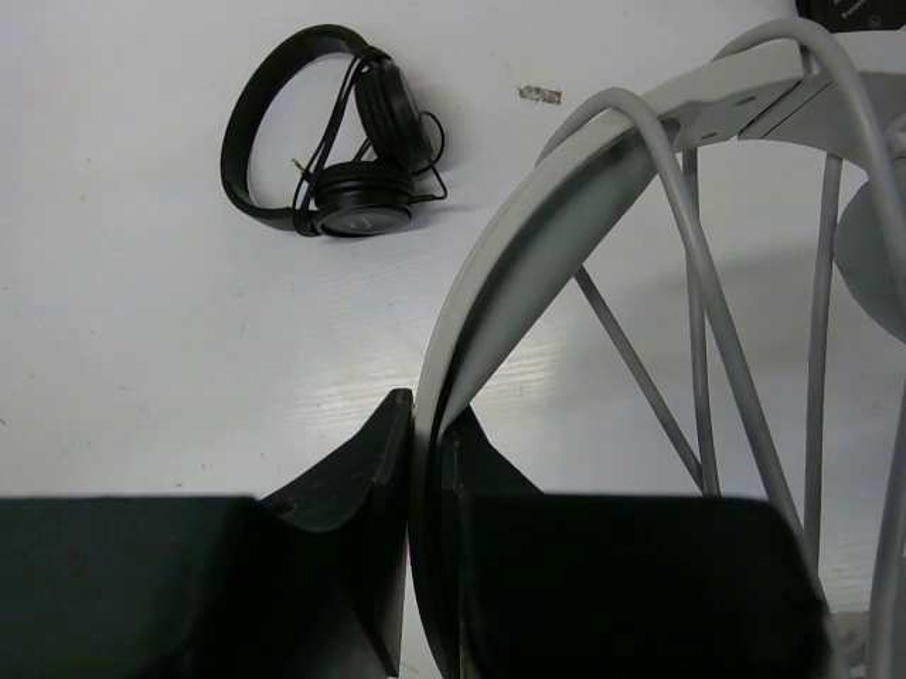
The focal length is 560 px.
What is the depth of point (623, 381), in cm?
36.1
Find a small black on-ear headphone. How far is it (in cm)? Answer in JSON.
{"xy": [363, 197], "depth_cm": 34.9}
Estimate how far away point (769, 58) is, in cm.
11.3
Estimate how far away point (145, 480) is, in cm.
43.4
